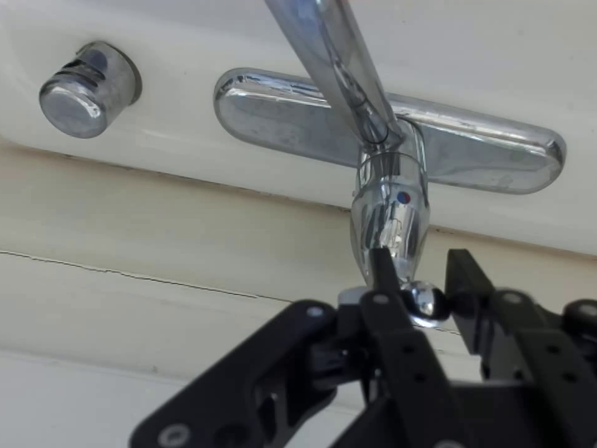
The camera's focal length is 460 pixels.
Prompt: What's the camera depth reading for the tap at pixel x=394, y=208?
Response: 25.0 cm

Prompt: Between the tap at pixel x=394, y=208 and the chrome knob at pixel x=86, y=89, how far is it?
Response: 20.4 cm

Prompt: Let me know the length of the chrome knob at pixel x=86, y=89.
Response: 6.8 cm

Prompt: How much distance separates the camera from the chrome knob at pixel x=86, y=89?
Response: 28.3 cm

